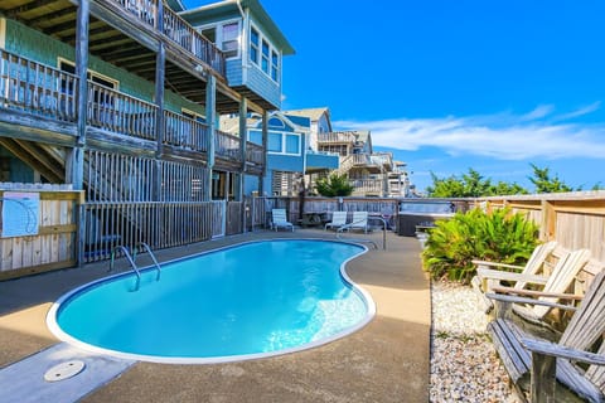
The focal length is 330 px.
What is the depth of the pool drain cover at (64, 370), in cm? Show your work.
Edges: (43, 376), (85, 365)
Real size ≈ 34.6 cm
Size in the image = sqrt((85 - 43)^2 + (376 - 365)^2) = 43 px
Distance from the camera = focal length * real size / size in the image = 330 * 34.6 / 43 = 265.5 cm
